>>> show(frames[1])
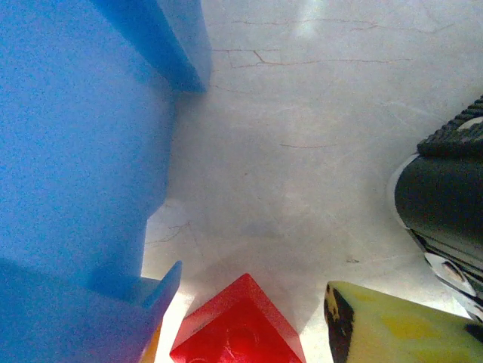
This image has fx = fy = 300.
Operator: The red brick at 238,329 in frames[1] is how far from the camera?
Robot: I'd say 8.8 cm.
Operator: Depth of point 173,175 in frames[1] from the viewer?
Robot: Maybe 10.4 cm.
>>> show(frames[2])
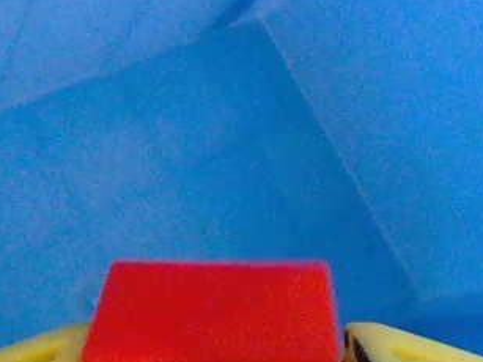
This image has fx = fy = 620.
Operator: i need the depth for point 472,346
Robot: The depth is 18.1 cm.
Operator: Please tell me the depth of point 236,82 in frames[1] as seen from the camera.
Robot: Around 10.1 cm.
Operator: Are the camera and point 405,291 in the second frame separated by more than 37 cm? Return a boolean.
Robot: false
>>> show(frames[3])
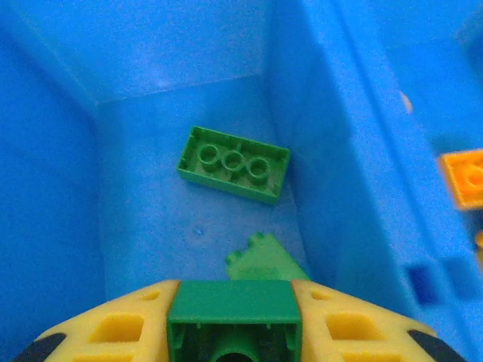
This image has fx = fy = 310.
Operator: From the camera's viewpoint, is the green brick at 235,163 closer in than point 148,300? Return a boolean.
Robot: false
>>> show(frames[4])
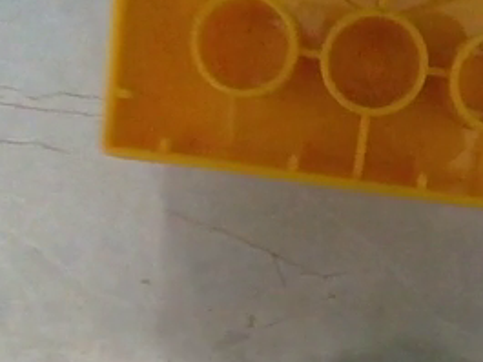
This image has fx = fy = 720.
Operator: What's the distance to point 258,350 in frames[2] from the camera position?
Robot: Around 7.5 cm.
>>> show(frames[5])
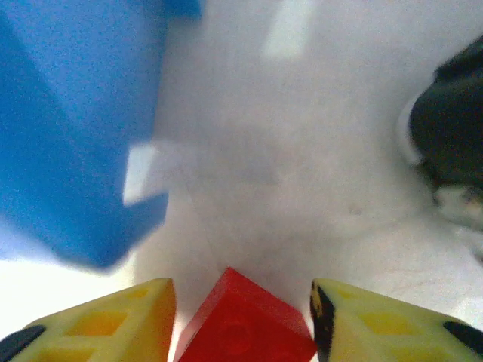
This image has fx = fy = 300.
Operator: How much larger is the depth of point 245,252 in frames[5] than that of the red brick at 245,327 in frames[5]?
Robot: Close to 2.2 cm.
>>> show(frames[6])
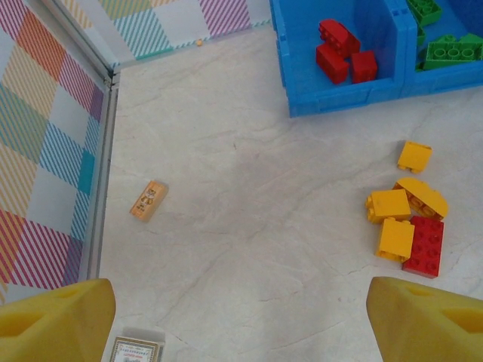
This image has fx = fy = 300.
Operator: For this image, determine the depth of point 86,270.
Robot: Point 86,270 sits about 47.7 cm away.
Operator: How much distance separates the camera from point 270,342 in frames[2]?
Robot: The depth is 7.6 cm.
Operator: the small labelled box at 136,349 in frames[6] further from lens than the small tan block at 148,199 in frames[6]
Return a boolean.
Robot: false
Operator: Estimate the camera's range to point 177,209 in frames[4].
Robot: About 11.5 cm from the camera.
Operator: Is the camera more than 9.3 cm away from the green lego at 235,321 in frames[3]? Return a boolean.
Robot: false
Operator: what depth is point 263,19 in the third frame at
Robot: 18.0 cm from the camera.
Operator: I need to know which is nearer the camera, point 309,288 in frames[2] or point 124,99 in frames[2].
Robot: Point 309,288 in frames[2] sits closer.
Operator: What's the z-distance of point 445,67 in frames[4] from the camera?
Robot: I'd say 9.8 cm.
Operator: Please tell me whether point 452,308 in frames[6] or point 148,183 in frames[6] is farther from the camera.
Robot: It's point 148,183 in frames[6].
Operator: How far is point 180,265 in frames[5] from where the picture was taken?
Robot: I'd say 9.8 cm.
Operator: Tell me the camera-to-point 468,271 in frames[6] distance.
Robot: Point 468,271 in frames[6] sits about 32.6 cm away.
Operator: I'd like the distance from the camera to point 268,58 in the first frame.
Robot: 10.0 cm, roughly.
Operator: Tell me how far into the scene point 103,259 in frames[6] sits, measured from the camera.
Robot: Roughly 43.6 cm.
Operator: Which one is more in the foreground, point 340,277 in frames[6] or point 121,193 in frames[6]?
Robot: That would be point 340,277 in frames[6].
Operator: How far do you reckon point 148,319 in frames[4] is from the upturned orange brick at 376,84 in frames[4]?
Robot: Close to 5.3 cm.
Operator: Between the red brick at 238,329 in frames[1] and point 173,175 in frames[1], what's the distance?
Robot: 5.4 cm
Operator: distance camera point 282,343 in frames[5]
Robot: It's 7.6 cm away.
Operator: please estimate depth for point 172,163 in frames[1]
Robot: Roughly 10.4 cm.
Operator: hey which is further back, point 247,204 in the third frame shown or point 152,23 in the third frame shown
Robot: Point 247,204 in the third frame shown sits farther back.
